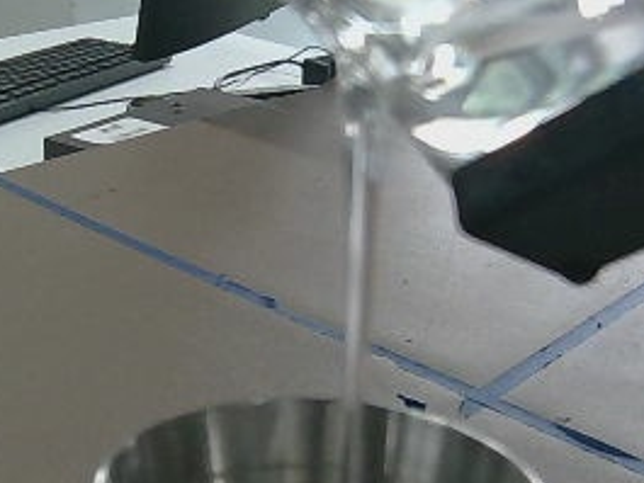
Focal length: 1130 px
(1) Please report the distance between the lens and point [35, 438]. Answer in a sentence.
Solution: The scene depth at point [35, 438] is 0.48 m.
(2) whats closer to the camera point [438, 251] or point [567, 224]
Answer in a sentence.
Solution: Of point [438, 251] and point [567, 224], the shallower in depth is point [567, 224].
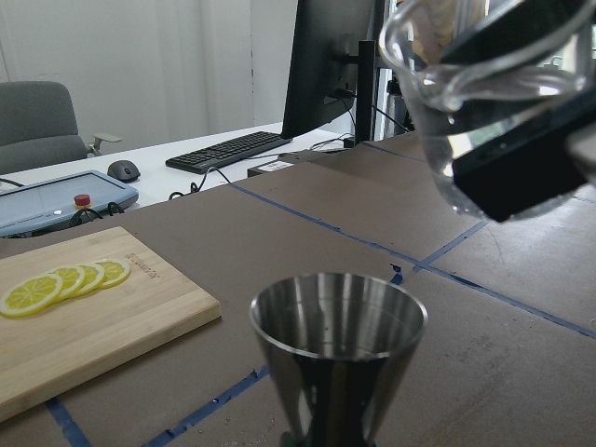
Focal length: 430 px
(3) Please report the distance between the lens and point [264, 260]. Answer in a sentence.
Solution: The scene depth at point [264, 260] is 0.54 m.
(4) whats closer to the camera point [502, 402] or point [64, 257]
Answer in a sentence.
Solution: Of point [502, 402] and point [64, 257], the shallower in depth is point [502, 402].
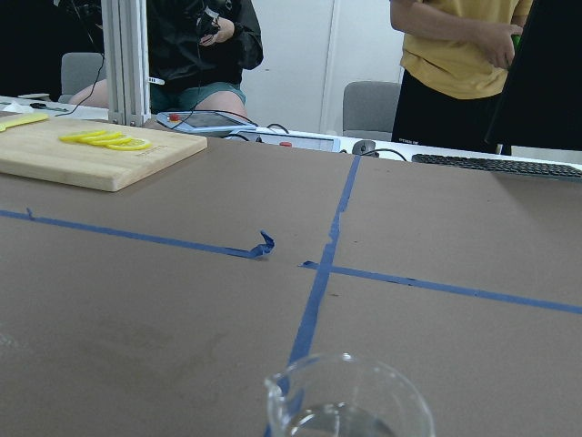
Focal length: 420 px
(5) Please report the distance between the lens and point [323, 44]. Answer in a sentence.
Solution: The scene depth at point [323, 44] is 2.43 m.
(6) whats closer to the camera point [132, 15] or point [378, 298]
Answer in a sentence.
Solution: Of point [132, 15] and point [378, 298], the shallower in depth is point [378, 298].
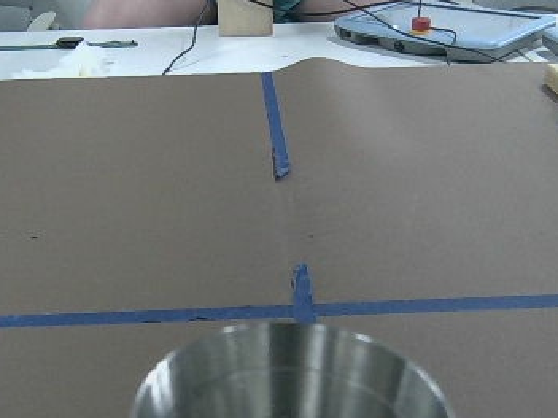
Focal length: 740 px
(7) Please report the distance between the lens and point [121, 197]. Answer in a sentence.
Solution: The scene depth at point [121, 197] is 0.46 m.
(8) whats closer to the camera point [35, 275] or point [134, 11]
Answer in a sentence.
Solution: Of point [35, 275] and point [134, 11], the shallower in depth is point [35, 275].
